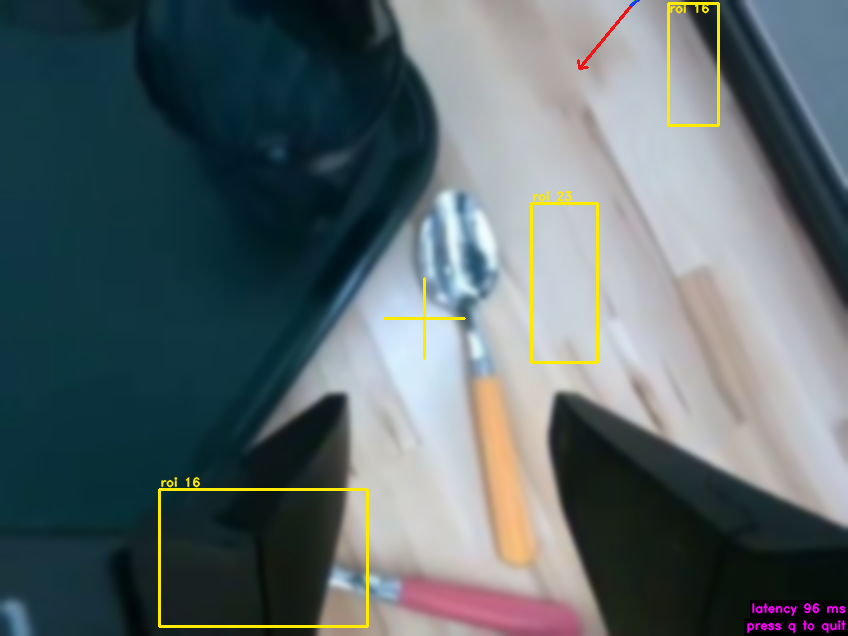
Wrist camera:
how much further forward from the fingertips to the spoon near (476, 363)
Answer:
The spoon near (476, 363) is 6.9 inches ahead.
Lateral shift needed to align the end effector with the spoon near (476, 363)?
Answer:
Probably 1.2 inches to the right.
